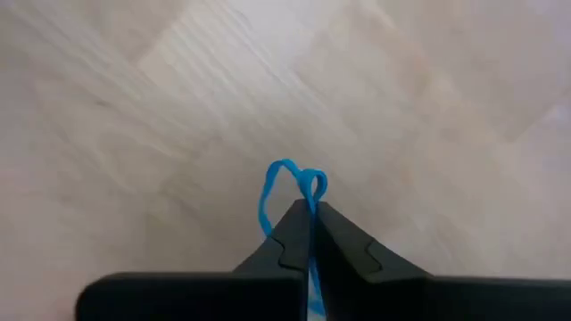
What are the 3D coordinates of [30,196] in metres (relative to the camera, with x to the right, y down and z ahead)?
(-0.118, 0.016, 0.131)

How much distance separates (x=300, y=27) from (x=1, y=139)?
142 millimetres

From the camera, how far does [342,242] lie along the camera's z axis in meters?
0.07

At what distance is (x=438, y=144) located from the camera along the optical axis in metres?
0.14

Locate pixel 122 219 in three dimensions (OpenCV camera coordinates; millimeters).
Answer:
(-77, 27, 134)

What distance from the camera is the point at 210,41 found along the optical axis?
126 mm

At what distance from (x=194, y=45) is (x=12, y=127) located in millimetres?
89

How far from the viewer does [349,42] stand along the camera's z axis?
0.13 meters

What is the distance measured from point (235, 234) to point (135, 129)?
6.6 cm

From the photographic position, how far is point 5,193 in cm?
13.1

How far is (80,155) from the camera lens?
130 millimetres

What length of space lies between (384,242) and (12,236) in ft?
0.57

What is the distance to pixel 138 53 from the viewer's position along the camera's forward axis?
12.5cm

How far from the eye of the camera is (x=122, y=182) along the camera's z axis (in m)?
0.13
